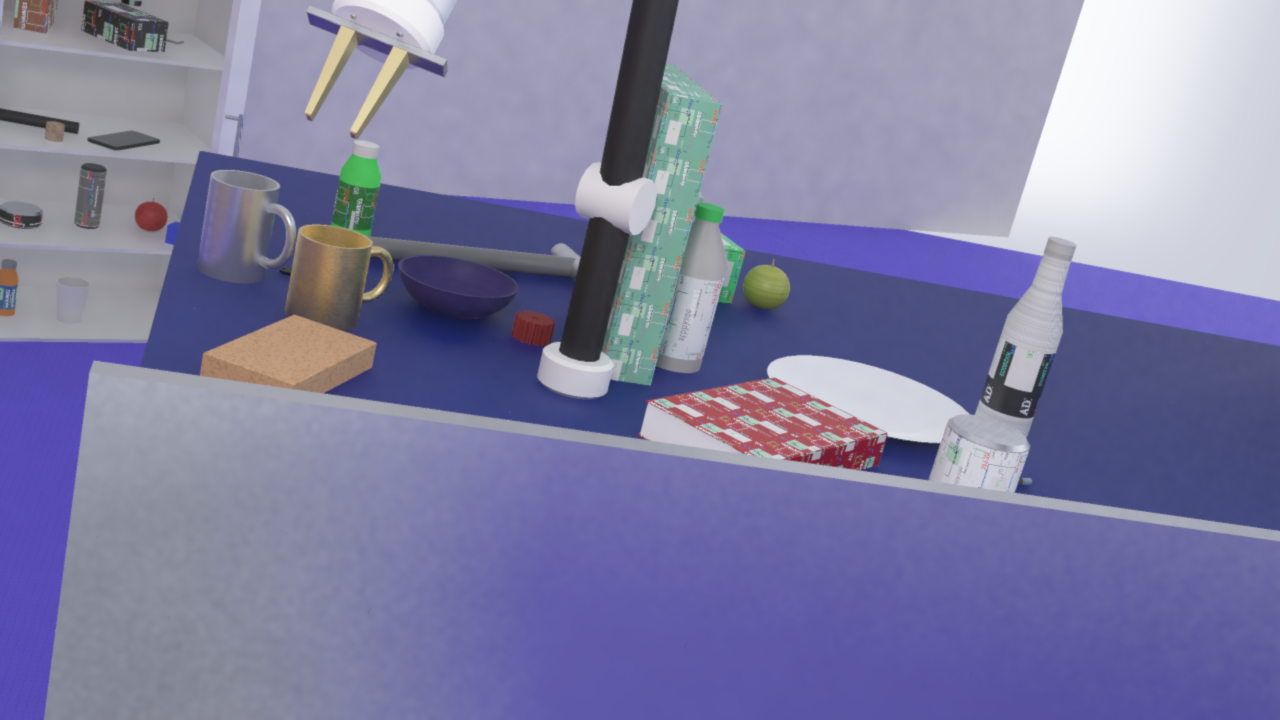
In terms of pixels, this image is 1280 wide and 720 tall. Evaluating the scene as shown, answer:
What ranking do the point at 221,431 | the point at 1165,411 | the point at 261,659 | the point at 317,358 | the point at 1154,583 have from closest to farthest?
the point at 221,431 → the point at 261,659 → the point at 1154,583 → the point at 317,358 → the point at 1165,411

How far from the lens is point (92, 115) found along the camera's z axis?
11.246 feet

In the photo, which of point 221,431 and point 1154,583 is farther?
point 1154,583

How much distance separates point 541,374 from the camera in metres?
1.521

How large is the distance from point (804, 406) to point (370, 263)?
1.789 ft

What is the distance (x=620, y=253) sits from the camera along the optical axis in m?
1.484

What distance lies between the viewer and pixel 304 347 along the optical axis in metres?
1.395

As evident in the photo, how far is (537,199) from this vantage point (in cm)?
544.5

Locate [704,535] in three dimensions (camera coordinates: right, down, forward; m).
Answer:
(0.043, 0.118, 1.043)

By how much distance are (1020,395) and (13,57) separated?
2.490 metres

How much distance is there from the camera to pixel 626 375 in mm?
1588

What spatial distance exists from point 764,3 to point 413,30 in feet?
15.688

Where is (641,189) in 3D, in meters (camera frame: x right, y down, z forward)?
(0.001, -0.160, 1.452)

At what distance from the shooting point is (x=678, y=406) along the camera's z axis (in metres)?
1.454

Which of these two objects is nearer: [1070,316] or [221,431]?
[221,431]

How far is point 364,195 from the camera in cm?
181.4

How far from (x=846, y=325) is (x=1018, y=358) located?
0.385 meters
